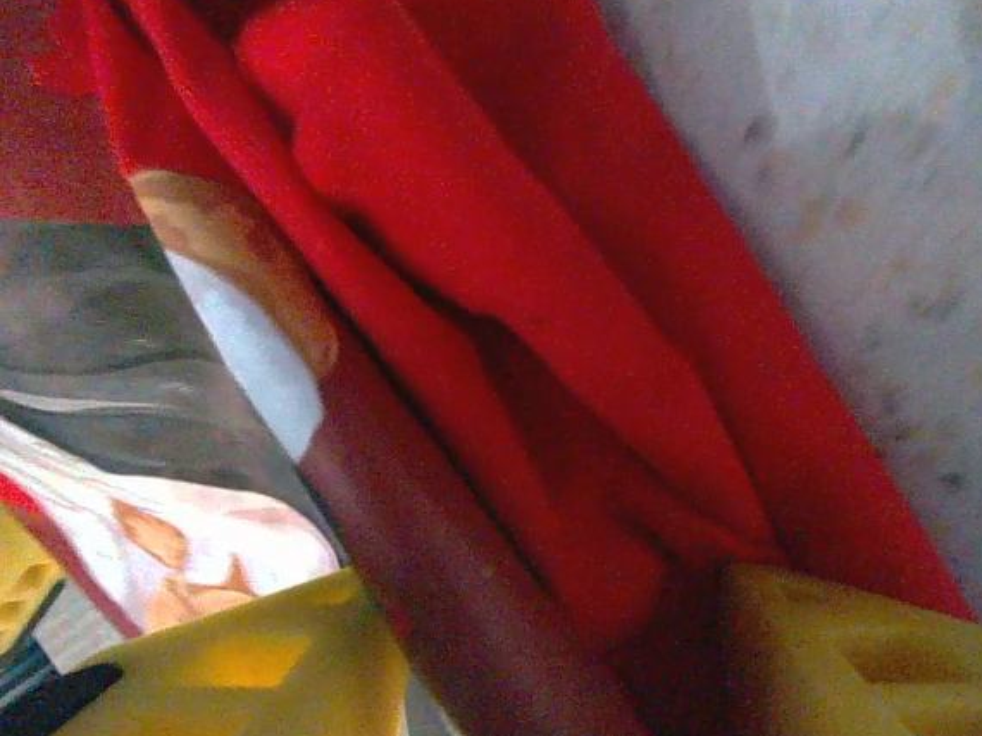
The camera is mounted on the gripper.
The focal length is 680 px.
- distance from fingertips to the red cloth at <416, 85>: 6.7 centimetres
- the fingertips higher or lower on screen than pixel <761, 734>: higher
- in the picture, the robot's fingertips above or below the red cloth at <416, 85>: below
